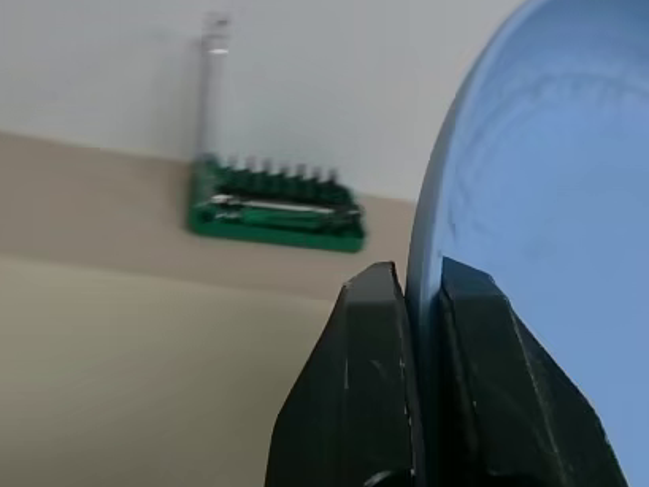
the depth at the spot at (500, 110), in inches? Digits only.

5.3

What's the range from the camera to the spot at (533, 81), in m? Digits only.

0.143

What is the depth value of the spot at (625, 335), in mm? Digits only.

143

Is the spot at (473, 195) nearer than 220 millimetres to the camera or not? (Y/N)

Y.

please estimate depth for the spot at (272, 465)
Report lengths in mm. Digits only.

64

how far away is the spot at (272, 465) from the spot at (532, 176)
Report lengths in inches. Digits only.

3.9

